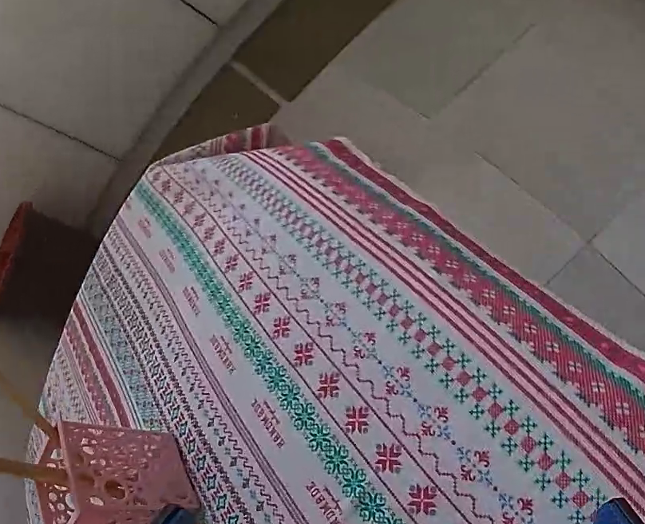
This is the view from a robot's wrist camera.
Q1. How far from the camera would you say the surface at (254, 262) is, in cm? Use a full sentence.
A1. The surface at (254, 262) appears at a camera distance of 35.5 cm.

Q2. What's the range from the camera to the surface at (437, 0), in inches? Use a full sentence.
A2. The surface at (437, 0) has a depth from the camera of 29.9 in.

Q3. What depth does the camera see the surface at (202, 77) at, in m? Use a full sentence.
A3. The distance between the lens and the surface at (202, 77) is 1.150 m.

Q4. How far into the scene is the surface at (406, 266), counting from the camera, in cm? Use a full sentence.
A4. The estimated depth of the surface at (406, 266) from the camera is 26.6 cm.

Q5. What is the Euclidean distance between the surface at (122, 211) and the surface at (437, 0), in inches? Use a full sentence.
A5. A straight line from the surface at (122, 211) to the surface at (437, 0) would be 24.1 in long.

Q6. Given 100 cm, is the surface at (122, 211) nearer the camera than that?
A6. yes

